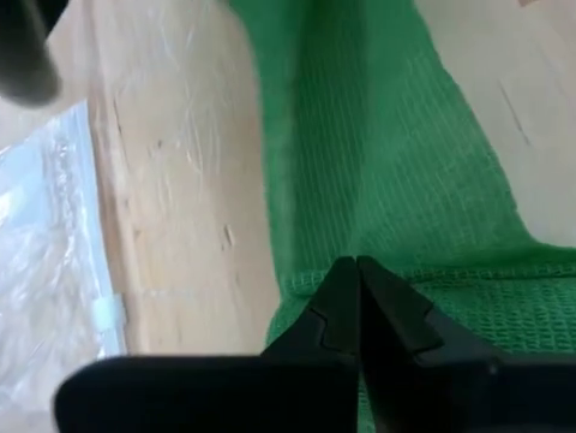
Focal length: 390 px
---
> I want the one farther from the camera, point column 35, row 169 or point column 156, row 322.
point column 35, row 169
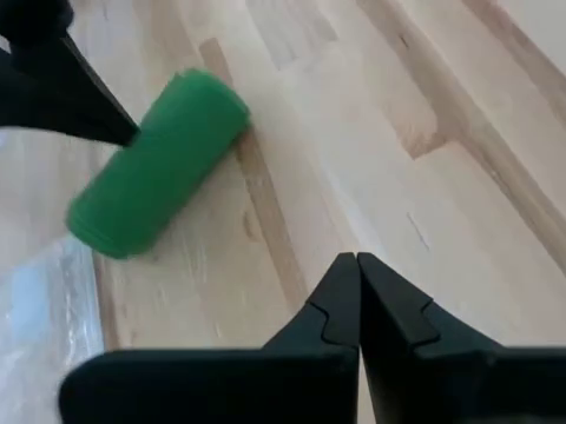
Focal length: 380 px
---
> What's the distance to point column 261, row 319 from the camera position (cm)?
19.1 cm
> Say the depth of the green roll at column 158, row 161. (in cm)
20.3 cm
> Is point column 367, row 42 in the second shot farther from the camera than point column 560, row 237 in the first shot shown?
yes
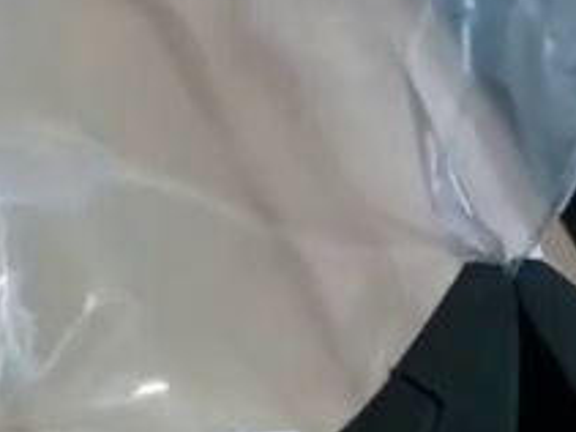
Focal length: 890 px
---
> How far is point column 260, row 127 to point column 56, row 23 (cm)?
8.8 cm
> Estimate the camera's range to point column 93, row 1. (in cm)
34.7 cm
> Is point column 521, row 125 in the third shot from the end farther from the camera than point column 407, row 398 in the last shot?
yes
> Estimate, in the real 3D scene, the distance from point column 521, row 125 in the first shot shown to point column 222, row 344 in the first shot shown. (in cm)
11.6 cm
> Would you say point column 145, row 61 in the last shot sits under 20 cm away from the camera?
no
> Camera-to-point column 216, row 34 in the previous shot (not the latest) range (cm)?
27.9 cm
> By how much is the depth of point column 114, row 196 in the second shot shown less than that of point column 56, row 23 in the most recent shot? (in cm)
13.1 cm
